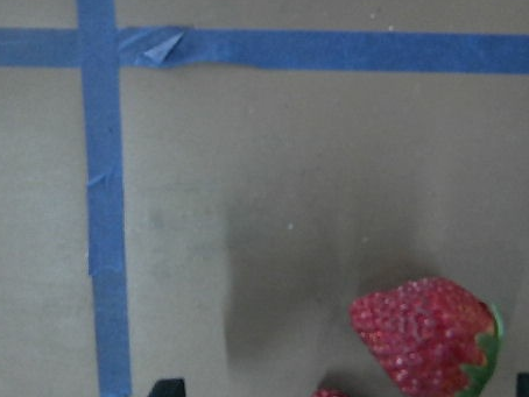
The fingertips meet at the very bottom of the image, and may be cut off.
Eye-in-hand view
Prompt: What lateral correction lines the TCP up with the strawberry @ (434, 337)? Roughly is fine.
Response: right by 2cm

